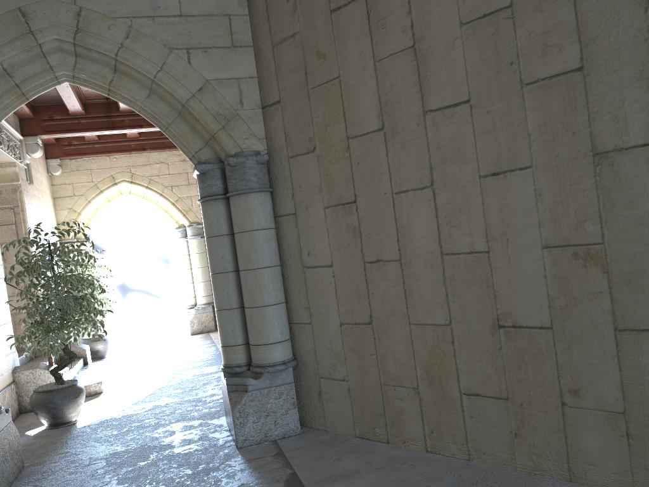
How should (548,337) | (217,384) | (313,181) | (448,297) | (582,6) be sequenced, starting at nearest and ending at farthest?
(582,6) → (548,337) → (448,297) → (313,181) → (217,384)

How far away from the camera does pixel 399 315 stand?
116 inches

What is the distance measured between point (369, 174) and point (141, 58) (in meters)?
1.50

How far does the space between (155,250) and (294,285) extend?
304 inches

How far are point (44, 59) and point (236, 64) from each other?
1.09 meters

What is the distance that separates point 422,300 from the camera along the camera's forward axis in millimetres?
2836

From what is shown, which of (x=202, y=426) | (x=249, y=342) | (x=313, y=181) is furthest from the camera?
(x=202, y=426)

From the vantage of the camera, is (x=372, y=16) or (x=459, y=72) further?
(x=372, y=16)

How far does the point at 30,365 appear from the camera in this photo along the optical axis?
203 inches

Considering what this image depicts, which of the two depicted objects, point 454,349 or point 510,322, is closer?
point 510,322

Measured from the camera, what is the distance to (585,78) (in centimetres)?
216

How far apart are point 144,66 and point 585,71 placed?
2.34 m

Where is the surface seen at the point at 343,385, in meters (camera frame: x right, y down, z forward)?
(0.11, 0.68, 3.32)

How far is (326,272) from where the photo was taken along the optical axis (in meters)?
3.30

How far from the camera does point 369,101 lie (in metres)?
2.92

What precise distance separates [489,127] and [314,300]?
147 cm

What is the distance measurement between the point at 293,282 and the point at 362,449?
109 centimetres

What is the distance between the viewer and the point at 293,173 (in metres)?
3.39

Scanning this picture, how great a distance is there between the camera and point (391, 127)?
284 cm

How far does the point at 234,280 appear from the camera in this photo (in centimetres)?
352

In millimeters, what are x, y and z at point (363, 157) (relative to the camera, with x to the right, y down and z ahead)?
(208, -597, 2993)

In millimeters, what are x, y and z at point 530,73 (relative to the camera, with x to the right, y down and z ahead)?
(846, -805, 2310)
